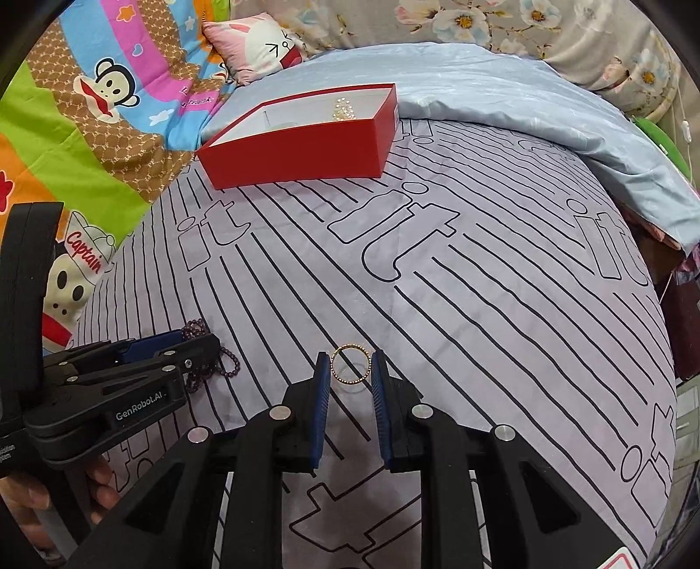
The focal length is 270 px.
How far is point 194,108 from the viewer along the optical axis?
1.525 ft

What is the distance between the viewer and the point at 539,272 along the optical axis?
0.546ft

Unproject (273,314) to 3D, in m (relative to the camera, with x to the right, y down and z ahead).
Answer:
(-0.056, 0.014, 0.188)

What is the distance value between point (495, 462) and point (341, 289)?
15.1cm

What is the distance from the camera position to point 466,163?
0.841 ft

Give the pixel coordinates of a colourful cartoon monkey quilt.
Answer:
(88, 131)

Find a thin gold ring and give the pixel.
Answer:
[350, 370]

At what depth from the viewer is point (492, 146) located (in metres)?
0.274

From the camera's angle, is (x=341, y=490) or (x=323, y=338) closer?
(x=341, y=490)

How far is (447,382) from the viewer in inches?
5.56

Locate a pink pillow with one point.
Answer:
(258, 44)

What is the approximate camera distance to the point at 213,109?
0.490 meters

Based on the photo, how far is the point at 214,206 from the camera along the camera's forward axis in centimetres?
29.0

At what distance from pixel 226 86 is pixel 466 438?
1008mm

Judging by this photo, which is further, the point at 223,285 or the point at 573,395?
the point at 223,285

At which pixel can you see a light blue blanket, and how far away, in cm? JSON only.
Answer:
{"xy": [525, 105], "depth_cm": 30.7}

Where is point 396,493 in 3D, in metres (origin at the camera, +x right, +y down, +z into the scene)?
(0.023, 0.102, 0.111)

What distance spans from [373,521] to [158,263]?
31.2 centimetres

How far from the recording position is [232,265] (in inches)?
8.85

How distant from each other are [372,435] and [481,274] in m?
0.129

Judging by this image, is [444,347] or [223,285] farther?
[223,285]
